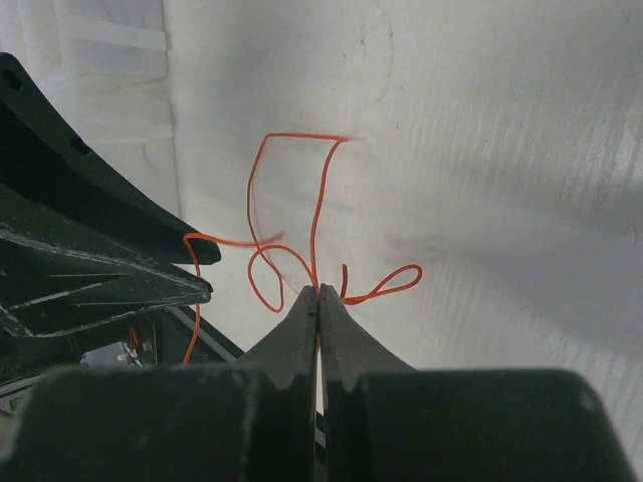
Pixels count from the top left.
- How much farther from the camera is the spot at pixel (416,292) than the spot at pixel (576,61)?
- about 0.063m
- Depth of the spot at pixel (352,326) from the viewer?
- about 0.101m
- What's the depth to the spot at pixel (599,392)?
- about 0.142m
- I need the actual distance from the spot at pixel (322,96) to the spot at pixel (599,392), not the on-screen one.
- about 0.185m
